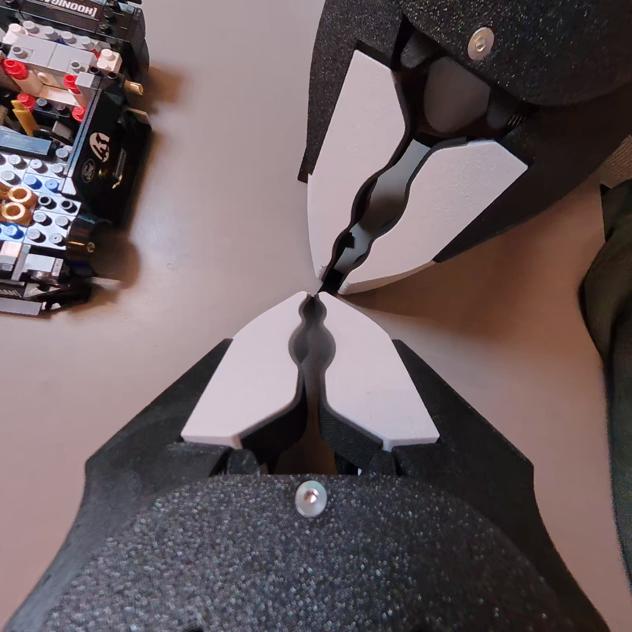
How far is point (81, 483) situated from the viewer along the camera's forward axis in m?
0.12

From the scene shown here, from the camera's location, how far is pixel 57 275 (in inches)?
4.35

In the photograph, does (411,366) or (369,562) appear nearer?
(369,562)

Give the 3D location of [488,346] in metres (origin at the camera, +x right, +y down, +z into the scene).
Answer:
(0.109, 0.020, 0.168)

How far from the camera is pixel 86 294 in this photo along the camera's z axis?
12.9 centimetres

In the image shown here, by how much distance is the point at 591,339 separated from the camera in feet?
0.60

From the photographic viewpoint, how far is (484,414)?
0.16 meters

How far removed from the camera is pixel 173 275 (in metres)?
0.14

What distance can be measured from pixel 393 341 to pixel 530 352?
13.8 cm

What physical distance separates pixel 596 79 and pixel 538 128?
0.042 feet

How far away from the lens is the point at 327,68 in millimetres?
88

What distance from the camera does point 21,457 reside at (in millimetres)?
115

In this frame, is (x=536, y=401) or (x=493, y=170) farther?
(x=536, y=401)

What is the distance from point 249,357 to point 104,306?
0.322 ft

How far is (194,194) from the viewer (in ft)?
0.50

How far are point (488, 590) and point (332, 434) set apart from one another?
4.0cm

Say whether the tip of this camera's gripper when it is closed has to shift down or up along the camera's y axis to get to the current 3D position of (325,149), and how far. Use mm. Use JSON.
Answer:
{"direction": "up", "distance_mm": 55}

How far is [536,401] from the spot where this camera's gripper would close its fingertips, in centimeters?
15.5

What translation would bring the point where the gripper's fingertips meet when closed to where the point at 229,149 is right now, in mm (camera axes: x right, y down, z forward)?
(-52, -92, 19)

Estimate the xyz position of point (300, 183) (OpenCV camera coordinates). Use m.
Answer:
(-0.010, -0.083, 0.167)

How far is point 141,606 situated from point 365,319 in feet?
0.30

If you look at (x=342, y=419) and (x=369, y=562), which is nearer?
(x=369, y=562)

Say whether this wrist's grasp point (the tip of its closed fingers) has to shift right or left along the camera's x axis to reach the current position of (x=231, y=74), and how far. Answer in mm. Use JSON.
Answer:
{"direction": "left", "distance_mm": 54}

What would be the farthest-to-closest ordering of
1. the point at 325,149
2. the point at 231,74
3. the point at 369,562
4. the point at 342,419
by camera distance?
1. the point at 231,74
2. the point at 325,149
3. the point at 342,419
4. the point at 369,562

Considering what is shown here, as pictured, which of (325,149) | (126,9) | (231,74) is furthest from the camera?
(231,74)

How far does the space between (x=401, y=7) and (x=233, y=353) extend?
10.8 cm

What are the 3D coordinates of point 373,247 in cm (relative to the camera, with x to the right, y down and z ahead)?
(2.5, -3.0, 11.7)
